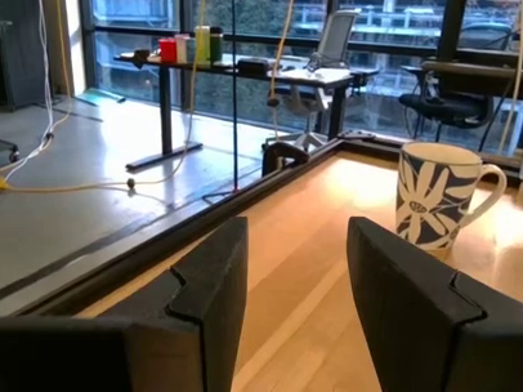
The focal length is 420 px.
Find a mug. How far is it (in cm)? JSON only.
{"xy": [443, 168], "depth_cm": 43.6}
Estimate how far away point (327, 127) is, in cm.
297.4
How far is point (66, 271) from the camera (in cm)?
179.3
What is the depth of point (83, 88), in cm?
459.0
